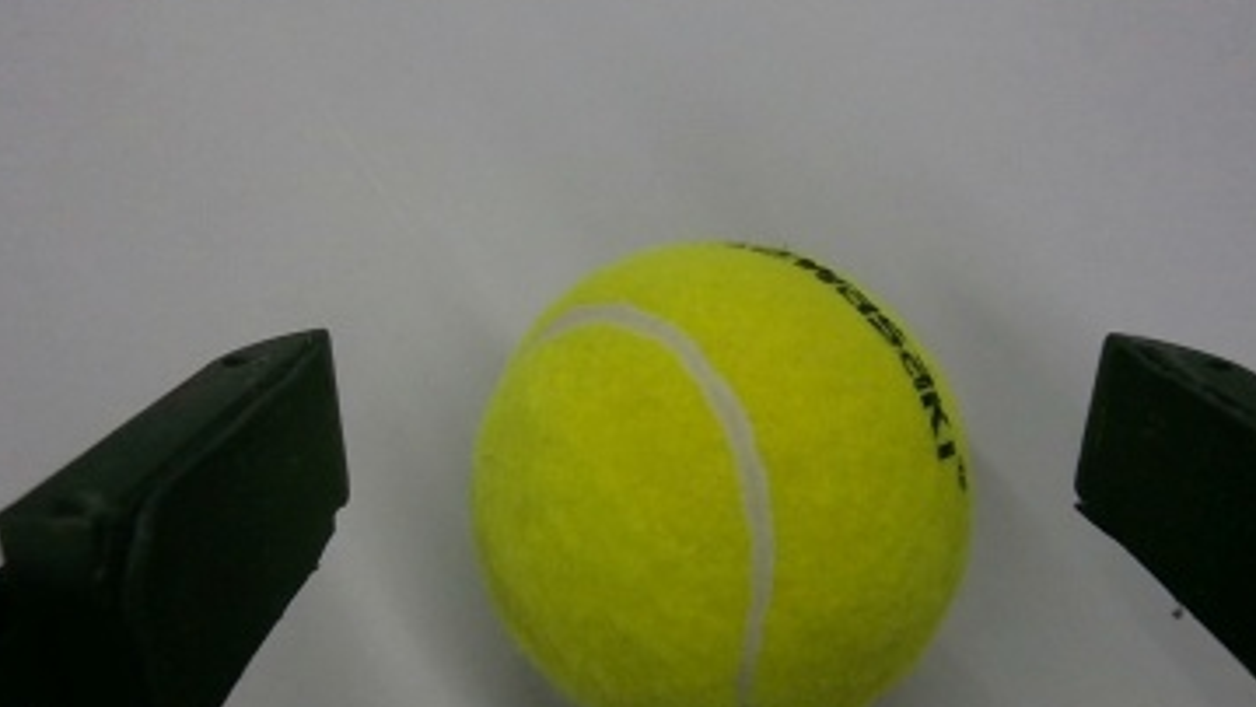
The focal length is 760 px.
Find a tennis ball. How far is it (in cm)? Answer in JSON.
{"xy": [722, 498], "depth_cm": 7.4}
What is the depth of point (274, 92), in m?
0.171
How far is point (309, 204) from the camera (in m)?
0.161
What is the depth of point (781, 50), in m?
0.173
